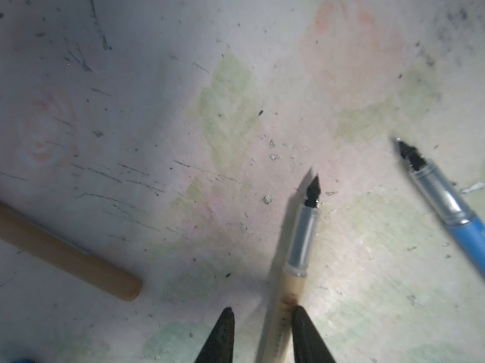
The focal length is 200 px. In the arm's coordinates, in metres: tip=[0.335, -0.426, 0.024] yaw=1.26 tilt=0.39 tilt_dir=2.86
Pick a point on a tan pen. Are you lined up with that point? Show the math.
Tan pen: pixel (294, 273)
Spot straight below the gripper: (260, 300)
Error right in the picture ≈ 0.017 m
Error up in the picture ≈ 0.016 m
Picture right, in the arm's axes = (cos(yaw), sin(yaw)) = (cos(1.26), sin(1.26)) = (0.306, 0.952)
Picture up, in the arm's axes = (-sin(yaw), cos(yaw)) = (-0.952, 0.306)
Move = error right × picture right + error up × picture up = 0.017 × (0.306, 0.952) + 0.016 × (-0.952, 0.306) = (-0.010, 0.021) m
Goal = tip + move = (0.335, -0.426) + (-0.010, 0.021) = (0.325, -0.405) m
Length of the move = √((-0.010)² + 0.021²) = 0.023 m
Lined up (within 0.02 m)? 0.023 ≥ 0.02, so no
